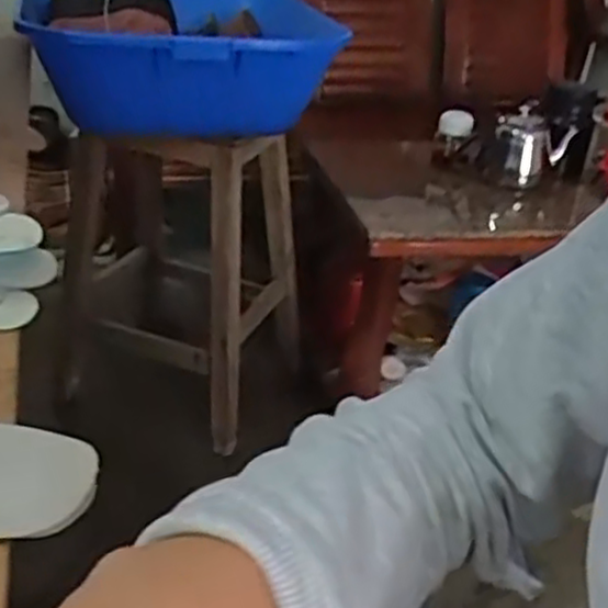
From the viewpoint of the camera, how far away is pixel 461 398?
35.2 cm

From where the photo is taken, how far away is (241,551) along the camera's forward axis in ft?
0.815

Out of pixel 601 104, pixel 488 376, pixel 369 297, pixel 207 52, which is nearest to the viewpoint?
pixel 488 376

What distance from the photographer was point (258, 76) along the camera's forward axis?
3.802 ft

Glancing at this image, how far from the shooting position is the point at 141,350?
4.803 feet

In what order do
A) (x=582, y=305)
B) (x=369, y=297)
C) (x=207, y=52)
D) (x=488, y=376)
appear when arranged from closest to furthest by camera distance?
(x=582, y=305)
(x=488, y=376)
(x=207, y=52)
(x=369, y=297)

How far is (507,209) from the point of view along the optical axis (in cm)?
149.0

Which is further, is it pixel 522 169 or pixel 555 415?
pixel 522 169

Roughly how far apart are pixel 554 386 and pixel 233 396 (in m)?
1.113

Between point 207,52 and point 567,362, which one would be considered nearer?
point 567,362

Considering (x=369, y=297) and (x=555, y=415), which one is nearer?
(x=555, y=415)

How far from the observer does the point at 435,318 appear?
1.564 meters

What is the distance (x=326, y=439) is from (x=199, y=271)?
143.2 centimetres

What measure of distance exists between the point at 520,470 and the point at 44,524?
22.0 cm

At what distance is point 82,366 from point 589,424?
122.4 centimetres

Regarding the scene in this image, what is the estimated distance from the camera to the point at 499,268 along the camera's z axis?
4.765ft

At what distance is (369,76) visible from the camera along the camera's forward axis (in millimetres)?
2199

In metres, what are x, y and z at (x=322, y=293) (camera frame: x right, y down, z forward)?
(0.033, -0.019, 1.508)

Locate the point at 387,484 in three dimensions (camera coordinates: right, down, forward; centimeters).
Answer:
(3.1, 6.8, 30.8)

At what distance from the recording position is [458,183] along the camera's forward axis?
4.969 feet

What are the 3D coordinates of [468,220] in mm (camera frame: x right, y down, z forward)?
(287, -146, 1460)

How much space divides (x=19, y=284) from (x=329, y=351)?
1022mm

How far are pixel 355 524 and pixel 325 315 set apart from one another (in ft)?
4.096
